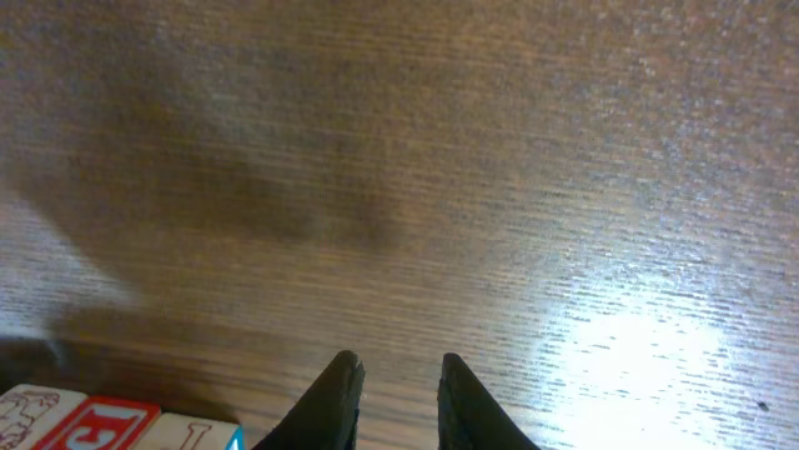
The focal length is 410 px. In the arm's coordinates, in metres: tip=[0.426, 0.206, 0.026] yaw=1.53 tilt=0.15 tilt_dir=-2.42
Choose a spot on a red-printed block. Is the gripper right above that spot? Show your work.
Red-printed block: pixel (109, 420)
Spot straight below the gripper: (407, 302)
Offset right in the picture ≈ -0.106 m
Offset up in the picture ≈ -0.050 m
Picture right, in the arm's axes = (cos(yaw), sin(yaw)) = (cos(1.53), sin(1.53)) = (0.041, 0.999)
Picture up, in the arm's axes = (-sin(yaw), cos(yaw)) = (-0.999, 0.041)
Move = offset right × picture right + offset up × picture up = -0.106 × (0.041, 0.999) + (-0.050) × (-0.999, 0.041) = (0.046, -0.108) m
Goal = tip + move = (0.426, 0.206) + (0.046, -0.108) = (0.472, 0.098) m
Length of the move = √(0.046² + (-0.108)²) = 0.117 m
Lined up (within 0.02 m)? 0.117 ≥ 0.02, so no
